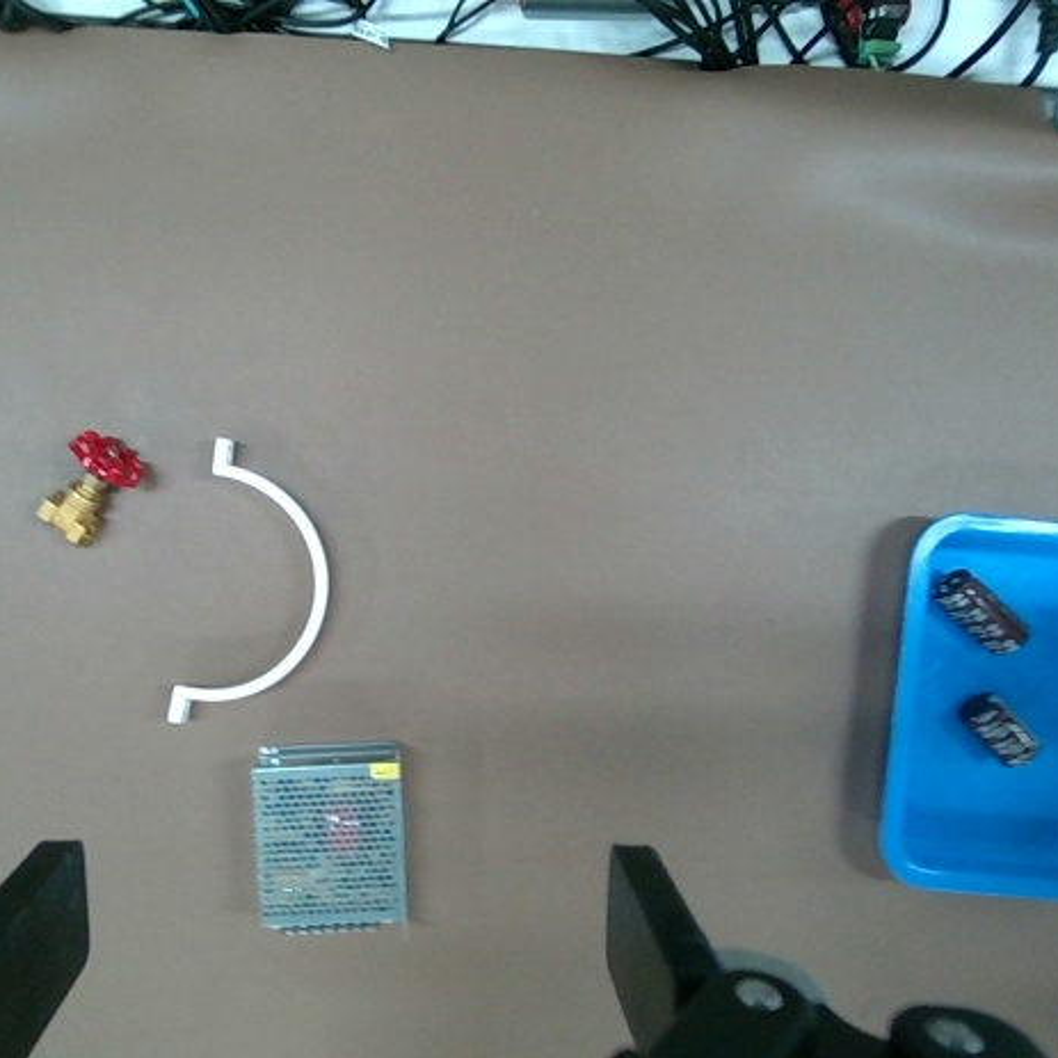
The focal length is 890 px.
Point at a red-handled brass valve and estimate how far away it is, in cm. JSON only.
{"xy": [113, 467], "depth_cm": 57.7}
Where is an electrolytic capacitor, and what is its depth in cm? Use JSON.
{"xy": [960, 595], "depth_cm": 60.6}
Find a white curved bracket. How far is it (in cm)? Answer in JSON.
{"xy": [225, 451], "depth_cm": 60.3}
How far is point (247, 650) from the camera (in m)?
0.627
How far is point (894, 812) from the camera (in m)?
0.609
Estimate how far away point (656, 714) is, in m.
0.635
